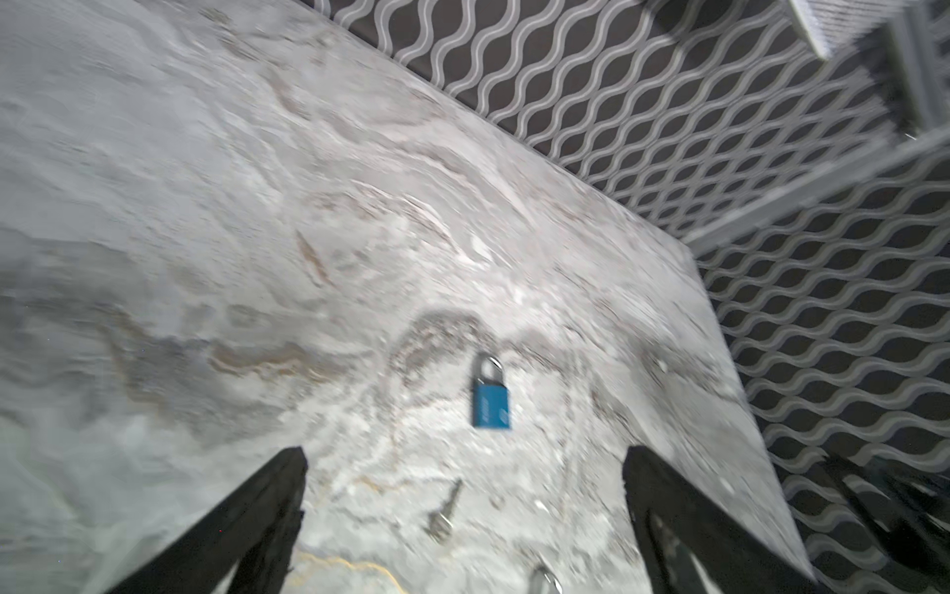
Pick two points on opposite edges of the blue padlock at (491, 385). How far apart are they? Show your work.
Physical size ≈ 6.4 cm
Opposite edges: (491, 356), (491, 428)
Size in the image = 428 − 356 = 72 px
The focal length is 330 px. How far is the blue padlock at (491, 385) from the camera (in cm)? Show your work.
Distance from the camera = focal length × physical size / size in the image = 330 × 6.4 / 72 = 29.3 cm
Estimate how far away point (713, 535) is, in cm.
6.3
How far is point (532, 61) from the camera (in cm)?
48.1
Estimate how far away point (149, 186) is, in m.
0.224
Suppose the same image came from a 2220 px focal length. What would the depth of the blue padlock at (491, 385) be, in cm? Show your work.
Distance from the camera = focal length × physical size / size in the image = 2220 × 6.4 / 72 = 197.3 cm
